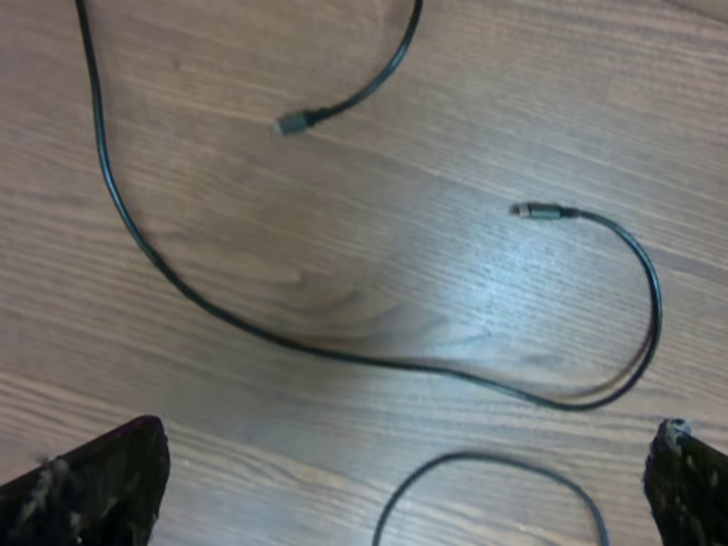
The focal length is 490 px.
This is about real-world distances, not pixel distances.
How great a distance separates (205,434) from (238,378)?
1.73 inches

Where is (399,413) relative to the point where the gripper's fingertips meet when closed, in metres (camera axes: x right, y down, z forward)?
(0.016, 0.061, 0.239)

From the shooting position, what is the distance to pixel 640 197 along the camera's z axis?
322mm

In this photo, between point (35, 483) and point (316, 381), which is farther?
point (316, 381)

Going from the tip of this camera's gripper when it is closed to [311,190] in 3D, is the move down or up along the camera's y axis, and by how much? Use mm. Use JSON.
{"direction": "up", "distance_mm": 89}

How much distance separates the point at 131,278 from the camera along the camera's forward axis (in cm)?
34.0

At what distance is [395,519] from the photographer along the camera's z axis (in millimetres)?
336

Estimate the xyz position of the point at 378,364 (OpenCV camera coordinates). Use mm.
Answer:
(11, 62, 334)

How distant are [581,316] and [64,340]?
1.136ft

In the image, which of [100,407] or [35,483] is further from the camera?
[100,407]

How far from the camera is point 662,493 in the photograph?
0.279 feet

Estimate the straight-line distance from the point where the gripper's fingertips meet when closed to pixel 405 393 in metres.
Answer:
0.244

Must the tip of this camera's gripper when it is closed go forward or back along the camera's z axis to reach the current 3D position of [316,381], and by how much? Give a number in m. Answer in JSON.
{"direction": "forward", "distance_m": 0.241}

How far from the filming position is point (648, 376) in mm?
325

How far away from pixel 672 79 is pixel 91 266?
16.22 inches

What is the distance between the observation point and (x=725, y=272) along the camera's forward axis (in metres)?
0.320

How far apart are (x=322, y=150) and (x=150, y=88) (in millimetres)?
118

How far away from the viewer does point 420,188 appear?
12.99 inches

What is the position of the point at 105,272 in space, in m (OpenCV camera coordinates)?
(-0.168, 0.000, 0.340)

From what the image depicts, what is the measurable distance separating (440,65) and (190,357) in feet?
0.841

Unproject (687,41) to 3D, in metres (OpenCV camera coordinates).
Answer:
(0.224, -0.161, 0.317)

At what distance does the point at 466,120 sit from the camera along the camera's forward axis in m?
0.327

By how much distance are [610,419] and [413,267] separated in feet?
0.572

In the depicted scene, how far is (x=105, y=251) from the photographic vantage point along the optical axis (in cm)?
34.0

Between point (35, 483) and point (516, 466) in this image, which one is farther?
point (516, 466)
